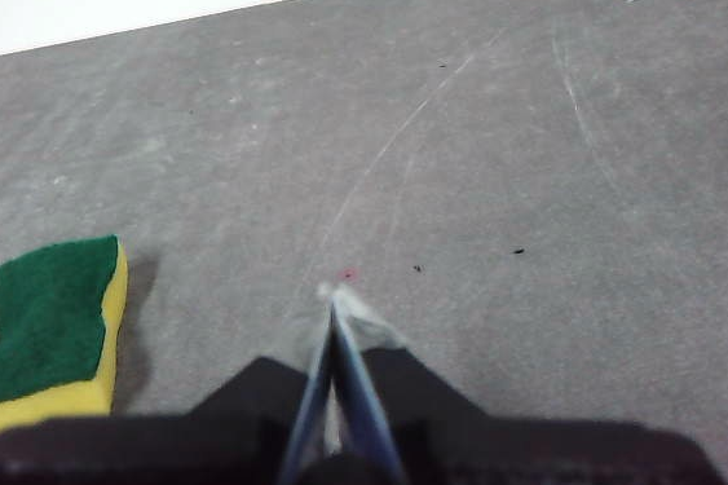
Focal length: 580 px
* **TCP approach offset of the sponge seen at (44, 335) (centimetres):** 11.0
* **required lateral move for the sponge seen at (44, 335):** left
